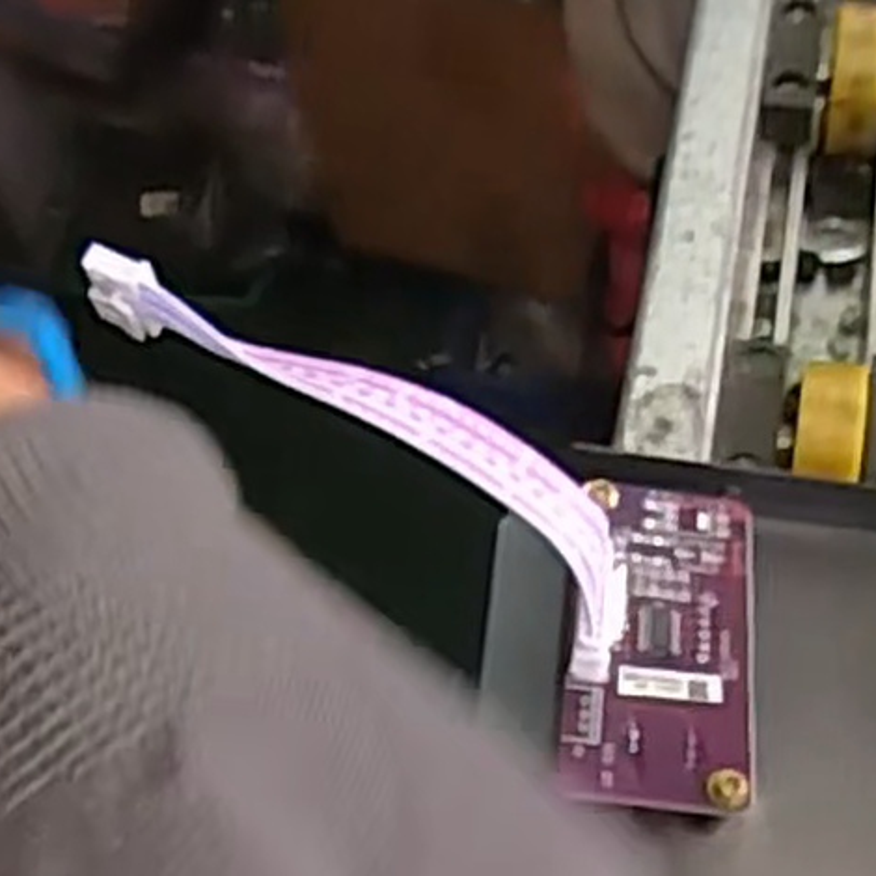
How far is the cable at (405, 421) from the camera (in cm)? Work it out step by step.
Edges: (93, 242), (618, 640)
Real size ≈ 10.8 cm
Size in pixels = √((618 - 93)² + (640 - 242)²) = 659 px
Focal length ≈ 1500 px
Depth = focal length × real size / size in pixels = 1500 × 10.8 / 659 = 24.6 cm
